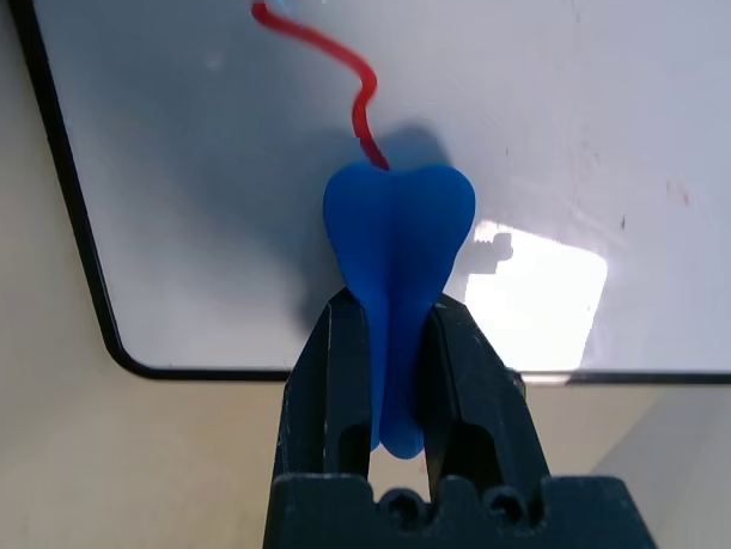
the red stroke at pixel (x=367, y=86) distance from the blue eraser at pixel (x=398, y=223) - 0.034 m.
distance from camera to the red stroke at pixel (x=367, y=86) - 0.112 m.
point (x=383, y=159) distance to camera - 0.120 m.
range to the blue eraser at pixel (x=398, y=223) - 0.107 m.
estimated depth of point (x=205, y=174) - 0.117 m.
